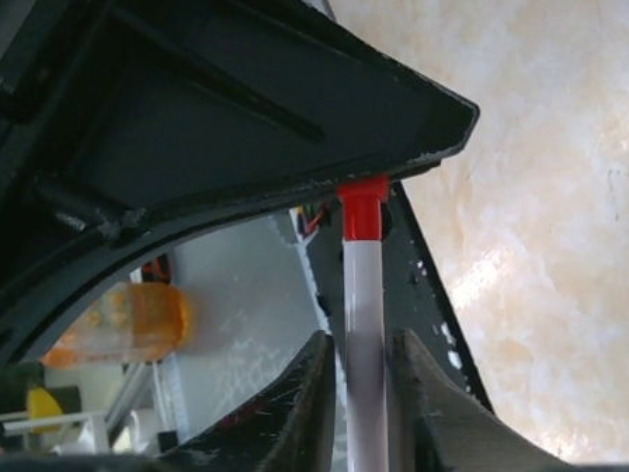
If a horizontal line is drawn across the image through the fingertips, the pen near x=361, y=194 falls above it.
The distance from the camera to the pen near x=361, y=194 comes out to 0.140 m.
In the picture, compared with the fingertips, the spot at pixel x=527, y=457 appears lower.
